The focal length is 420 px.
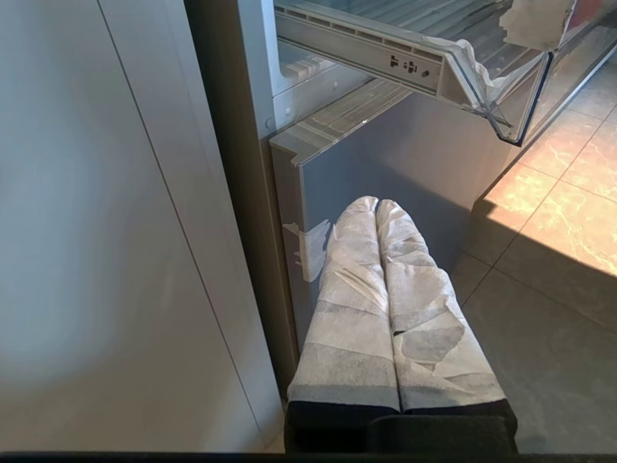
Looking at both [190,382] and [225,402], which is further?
[225,402]

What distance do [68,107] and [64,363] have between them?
0.836 ft

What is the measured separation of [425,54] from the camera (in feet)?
1.148

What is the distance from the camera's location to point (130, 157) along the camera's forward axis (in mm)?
376

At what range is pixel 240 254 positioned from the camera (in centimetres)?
56.8

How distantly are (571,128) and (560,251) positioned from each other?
2.790ft

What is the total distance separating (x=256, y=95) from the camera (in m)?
0.429

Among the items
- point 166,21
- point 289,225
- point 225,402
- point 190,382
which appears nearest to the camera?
point 166,21

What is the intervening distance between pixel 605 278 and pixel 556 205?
0.362m

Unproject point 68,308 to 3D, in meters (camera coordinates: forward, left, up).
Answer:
(0.403, 0.221, -0.072)

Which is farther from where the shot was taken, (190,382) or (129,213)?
(190,382)

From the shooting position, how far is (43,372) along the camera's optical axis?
0.414 metres

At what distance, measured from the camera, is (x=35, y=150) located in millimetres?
317

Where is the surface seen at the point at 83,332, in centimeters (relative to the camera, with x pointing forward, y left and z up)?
(42.8, 22.1, -9.9)

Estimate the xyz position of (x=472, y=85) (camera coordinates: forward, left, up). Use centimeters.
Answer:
(34.2, -13.6, 12.2)

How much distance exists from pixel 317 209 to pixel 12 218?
0.280 meters

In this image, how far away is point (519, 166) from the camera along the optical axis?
1.722 meters

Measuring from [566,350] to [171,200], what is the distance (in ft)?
3.778

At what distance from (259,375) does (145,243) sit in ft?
1.418

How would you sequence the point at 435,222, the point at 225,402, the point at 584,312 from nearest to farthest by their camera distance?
1. the point at 225,402
2. the point at 435,222
3. the point at 584,312

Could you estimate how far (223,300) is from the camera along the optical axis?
58.4 centimetres

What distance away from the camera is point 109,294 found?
16.98 inches
